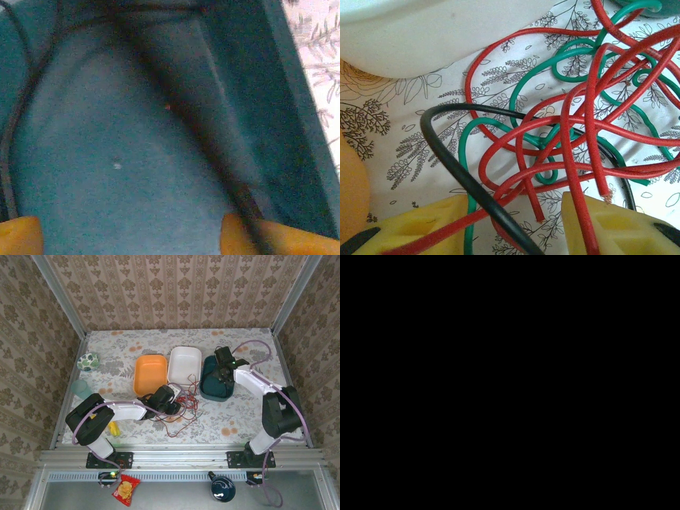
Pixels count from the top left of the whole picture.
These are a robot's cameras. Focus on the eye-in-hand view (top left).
(1) Tell me how much farther the gripper must advance to line up with the dark teal tray at x=292, y=73.
Solution: 2.1 centimeters
(2) how far left or right do the fingers have to go to be in line with the dark teal tray at x=292, y=73
(A) 4.9 centimeters to the left (B) 4.9 centimeters to the right
Solution: B
(3) I'm the arm. In my wrist camera, how far is the dark teal tray at x=292, y=73 above or below where I'm pointing?
(A) 4.3 centimeters up (B) 4.3 centimeters down
Solution: A
